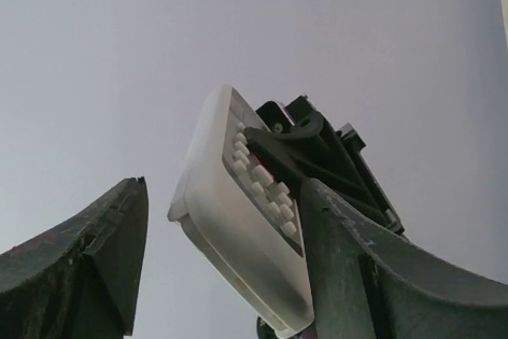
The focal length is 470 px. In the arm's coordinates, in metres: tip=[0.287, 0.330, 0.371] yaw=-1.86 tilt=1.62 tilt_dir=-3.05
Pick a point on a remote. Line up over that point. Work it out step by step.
Remote: pixel (252, 215)
Going straight down, the gripper lands at: (242, 185)
Error right in the image ≈ -0.009 m, after correcting for the viewing angle (in raw pixels, the point is right of the landing spot)
Error up in the image ≈ 0.011 m, after correcting for the viewing angle (in raw pixels, the point is below the landing spot)
Image right, in the arm's axes = (cos(yaw), sin(yaw)) = (cos(-1.86), sin(-1.86)) = (-0.285, -0.958)
Image up, in the arm's axes = (-sin(yaw), cos(yaw)) = (0.958, -0.285)
Move = error right × image right + error up × image up = -0.009 × (-0.285, -0.958) + 0.011 × (0.958, -0.285) = (0.013, 0.005) m
New position = tip + move = (0.287, 0.330) + (0.013, 0.005) = (0.300, 0.335) m
Length of the move = √(0.013² + 0.005²) = 0.014 m
Lined up already (within 0.02 m)? 0.014 < 0.02, so yes
